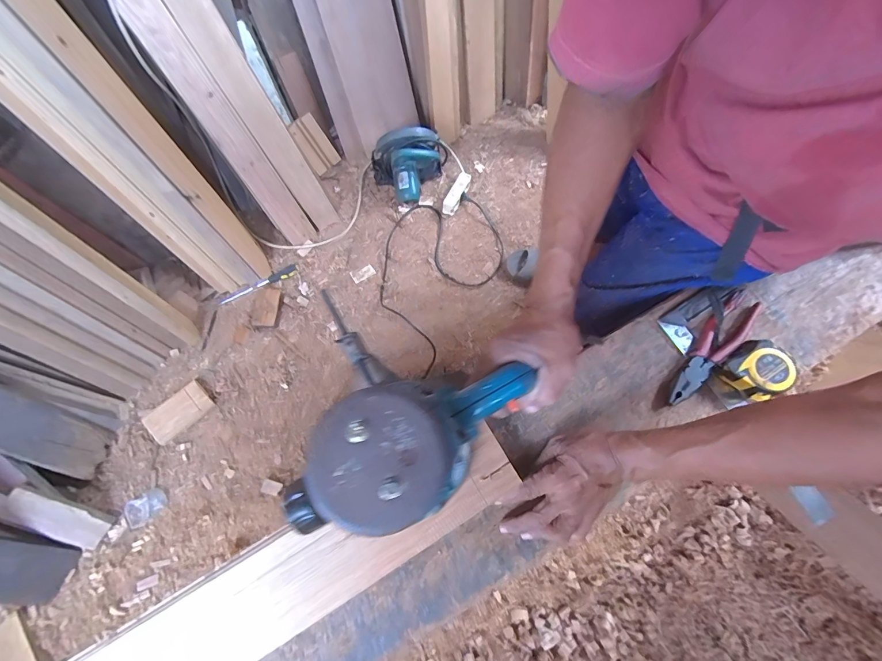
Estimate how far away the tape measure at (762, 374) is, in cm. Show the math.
Edge pixels: (733, 351), (787, 391)
Physical span across the view ~ 8.5 cm
Span in pixels = sqrt((787 - 733)**2 + (391 - 351)**2) = 67 px
Focal length ~ 380 px
Distance from the camera = focal length * physical span / span in pixels = 380 * 8.5 / 67 = 48.2 cm
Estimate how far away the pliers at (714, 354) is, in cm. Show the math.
Edge pixels: (759, 302), (666, 401)
Physical span across the view ~ 17.9 cm
Span in pixels = sqrt((759 - 666)**2 + (401 - 302)**2) = 136 px
Distance from the camera = focal length * physical span / span in pixels = 380 * 17.9 / 136 = 50.0 cm
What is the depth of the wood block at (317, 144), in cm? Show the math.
Edge pixels: (295, 119), (330, 170)
Physical span across the view ~ 21.7 cm
Span in pixels = sqrt((330 - 295)**2 + (170 - 119)**2) = 62 px
Distance from the camera = focal length * physical span / span in pixels = 380 * 21.7 / 62 = 133.0 cm
